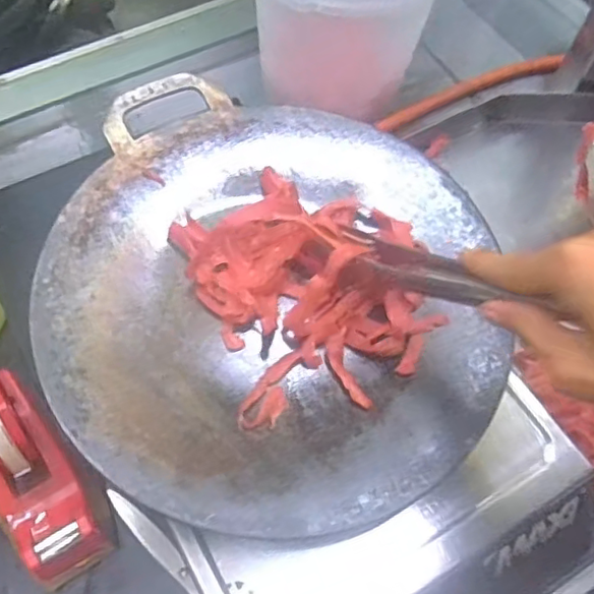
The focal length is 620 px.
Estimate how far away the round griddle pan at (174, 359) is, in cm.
45.8
